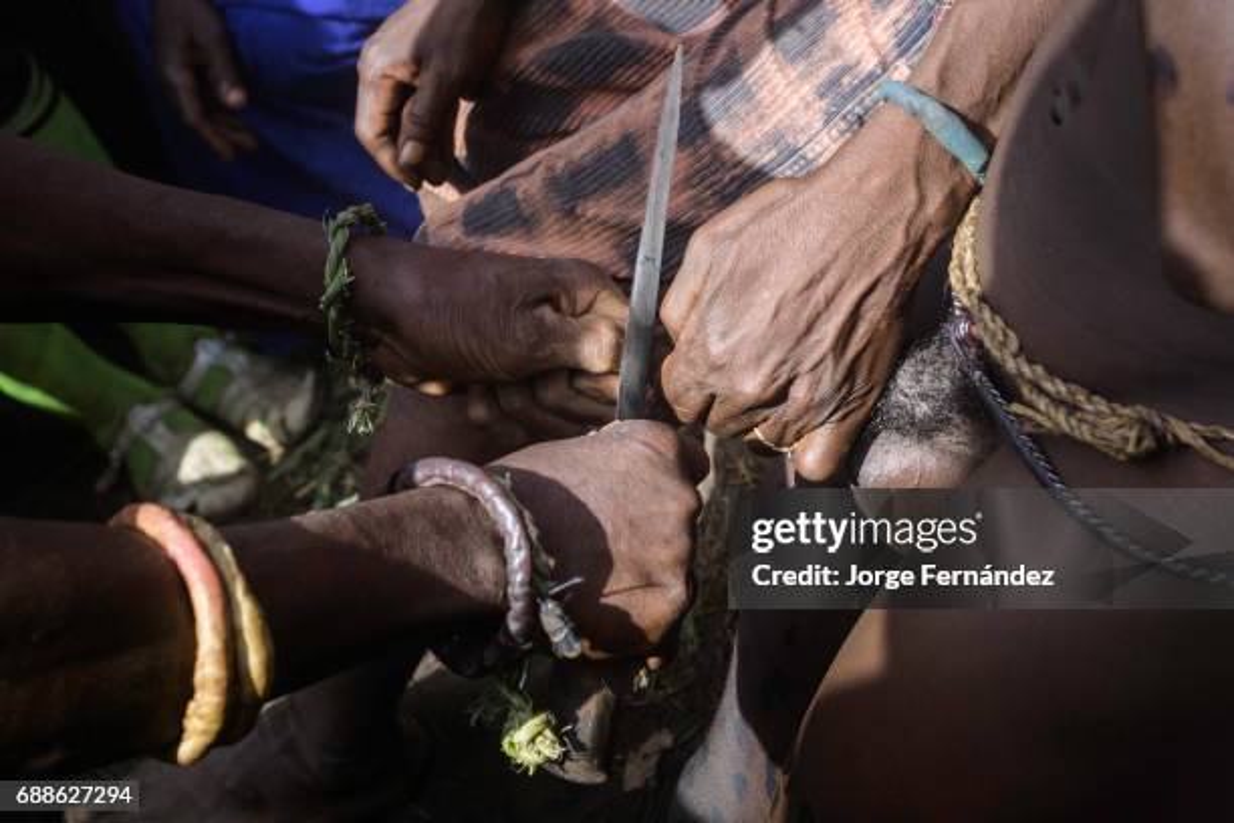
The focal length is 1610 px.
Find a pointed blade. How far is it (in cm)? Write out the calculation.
Position in the image: (650, 265)
Edges: (630, 418), (678, 47)
Apparent span = sqrt((678 - 630)^2 + (418 - 47)^2) = 374 px
True span ≈ 15.0 cm
Depth = focal length * true span / apparent span = 1610 * 15.0 / 374 = 64.6 cm
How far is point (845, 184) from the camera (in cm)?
63.8
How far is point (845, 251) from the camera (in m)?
0.638
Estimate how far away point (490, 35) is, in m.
0.764
